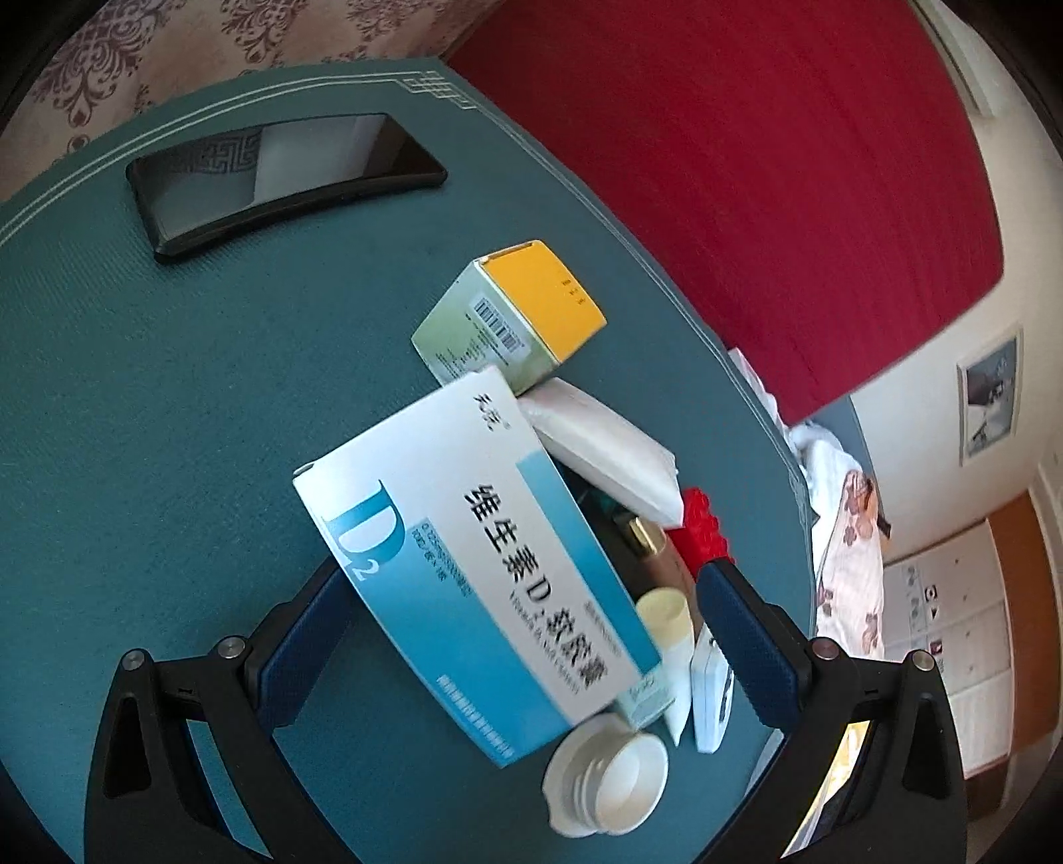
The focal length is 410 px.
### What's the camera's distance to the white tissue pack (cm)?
14.3

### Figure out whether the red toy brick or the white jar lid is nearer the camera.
white jar lid

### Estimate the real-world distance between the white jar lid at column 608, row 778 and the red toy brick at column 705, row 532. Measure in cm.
14.5

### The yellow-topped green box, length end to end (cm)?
6.5

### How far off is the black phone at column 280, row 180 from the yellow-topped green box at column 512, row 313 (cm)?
12.8

